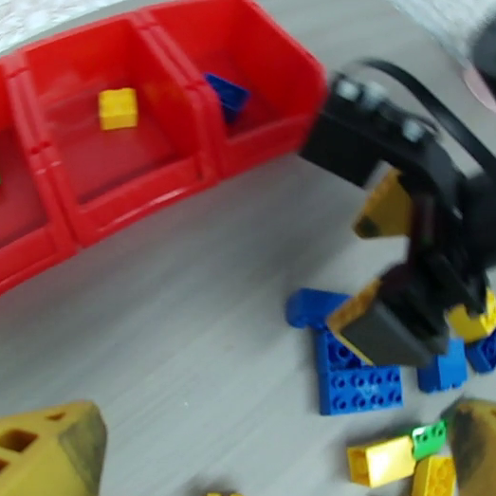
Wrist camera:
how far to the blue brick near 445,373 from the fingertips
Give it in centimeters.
24.7 centimeters
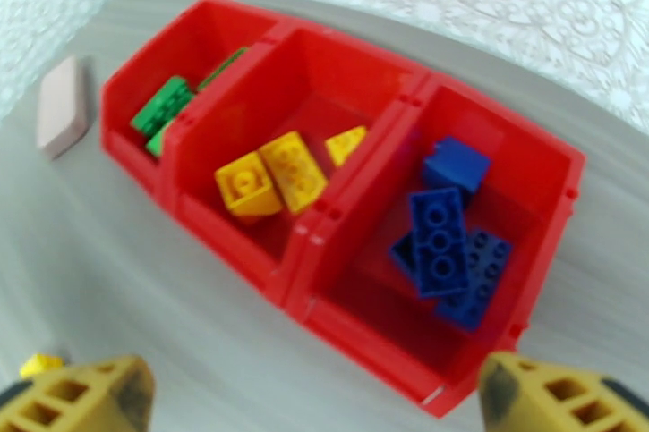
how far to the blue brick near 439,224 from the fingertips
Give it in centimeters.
15.5 centimeters
